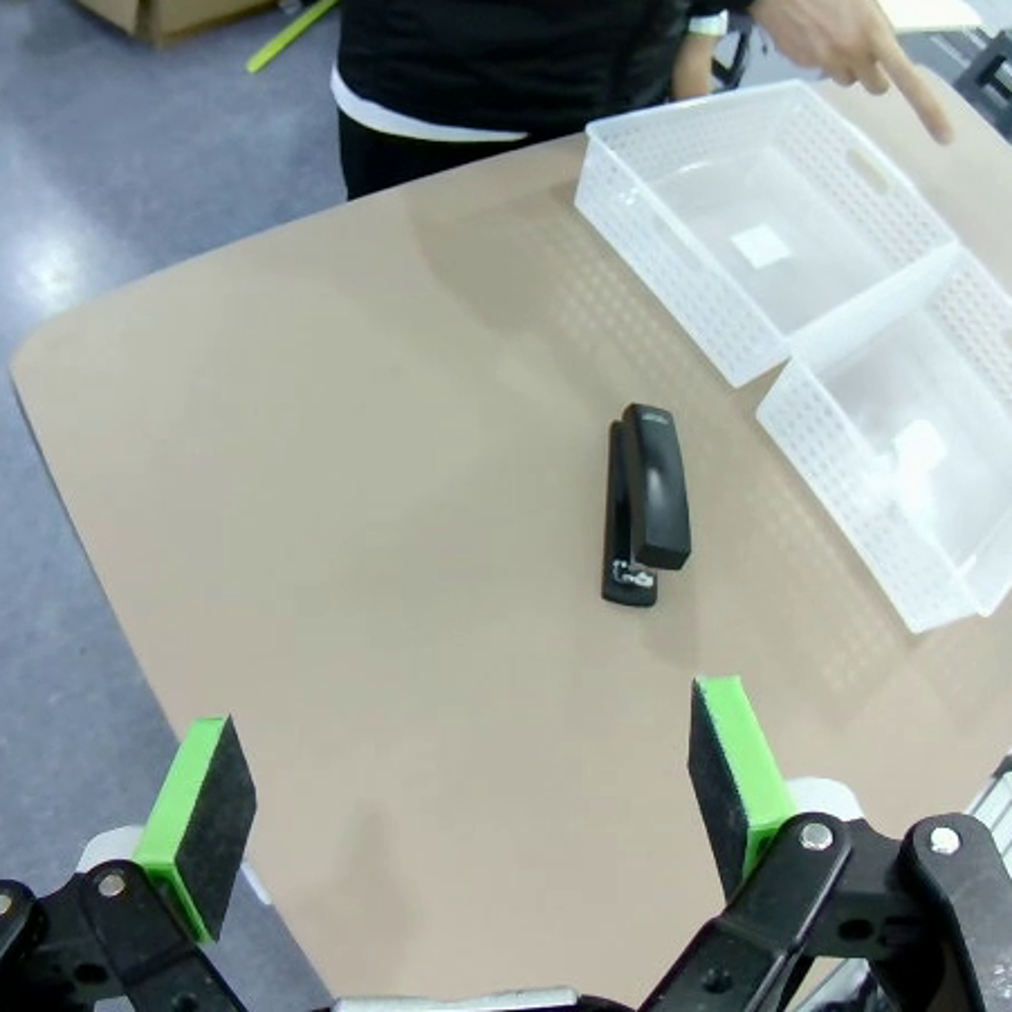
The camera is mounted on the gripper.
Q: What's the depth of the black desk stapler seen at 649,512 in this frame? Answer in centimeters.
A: 42.2 centimeters.
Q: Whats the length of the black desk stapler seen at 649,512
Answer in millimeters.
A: 116 millimeters.
